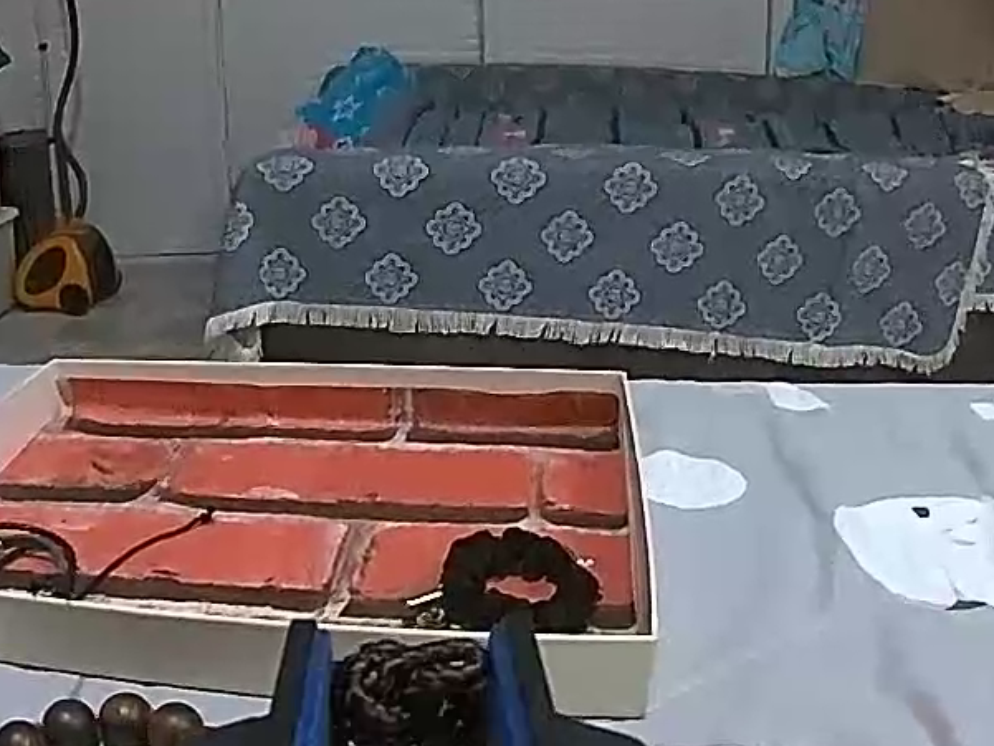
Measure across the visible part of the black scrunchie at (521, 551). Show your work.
Real size ≈ 6.1 cm
Edge pixels: (443, 577), (598, 581)
Size in pixels = √((598 - 443)² + (581 - 577)²) = 155 px
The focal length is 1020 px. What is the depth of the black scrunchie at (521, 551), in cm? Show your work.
Distance from the camera = focal length · real size / size in pixels = 1020 · 6.1 / 155 = 40.1 cm
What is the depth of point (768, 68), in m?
3.363
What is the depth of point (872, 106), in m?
2.912
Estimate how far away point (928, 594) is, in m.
0.379
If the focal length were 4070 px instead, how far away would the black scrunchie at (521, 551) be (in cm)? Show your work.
Distance from the camera = focal length · real size / size in pixels = 4070 · 6.1 / 155 = 160.2 cm
